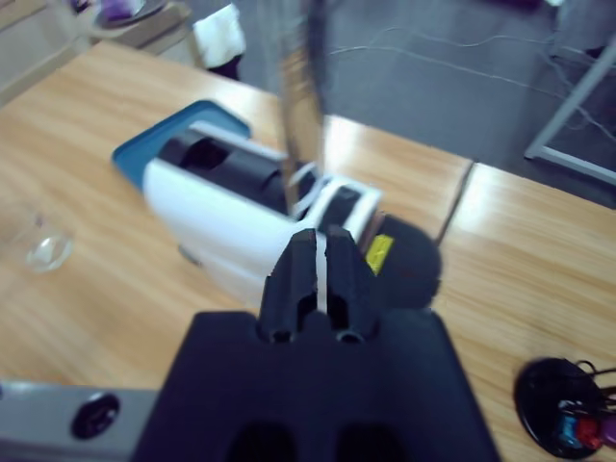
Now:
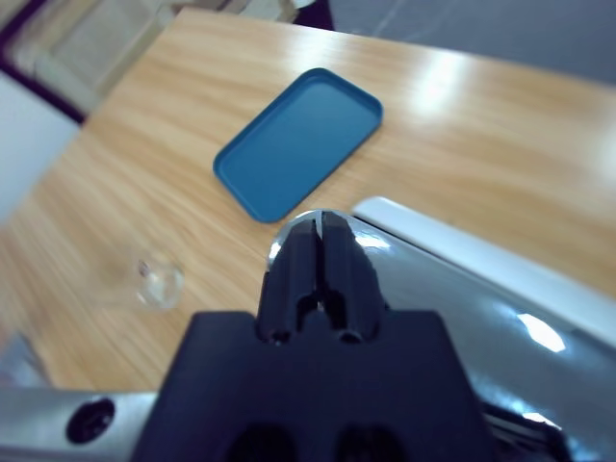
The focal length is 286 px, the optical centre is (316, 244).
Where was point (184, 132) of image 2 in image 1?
[88, 132]
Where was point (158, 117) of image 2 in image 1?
[63, 119]
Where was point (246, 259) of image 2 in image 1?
[136, 227]
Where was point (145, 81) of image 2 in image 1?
[55, 91]
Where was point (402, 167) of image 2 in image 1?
hidden
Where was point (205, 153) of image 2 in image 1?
[105, 149]
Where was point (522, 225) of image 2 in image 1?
hidden
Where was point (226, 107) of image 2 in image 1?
[131, 118]
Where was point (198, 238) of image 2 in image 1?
[92, 212]
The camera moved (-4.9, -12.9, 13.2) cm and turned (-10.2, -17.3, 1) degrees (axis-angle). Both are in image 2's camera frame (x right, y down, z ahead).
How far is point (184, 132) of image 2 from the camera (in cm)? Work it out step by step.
In image 1: (88, 132)
Lens distortion: small
Without the rotation = (88, 132) rotated by (10.2, 17.3, -1) degrees = (191, 97)
Disparity in y = 97 − 132 = -35 px
Pixels from centre = 97 − 244 = -147 px
Depth = (focal length × move down − pixels from centre × move ahead) / disparity = (286 × (-12.9) − (-147) × 13.2) / (-35) = (-3689.4 − (-1940.4)) / (-35) = -1749 / (-35) = 50.0 cm
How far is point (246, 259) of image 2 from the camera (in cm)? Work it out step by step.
In image 1: (136, 227)
Lens distortion: small
Without the rotation = (136, 227) rotated by (10.2, 17.3, -1) degrees = (237, 182)
Disparity in y = 182 − 259 = -77 px
Pixels from centre = 182 − 244 = -62 px
Depth = (focal length × move down − pixels from centre × move ahead) / disparity = (286 × (-12.9) − (-62) × 13.2) / (-77) = (-3689.4 − (-818.4)) / (-77) = -2871 / (-77) = 37.3 cm
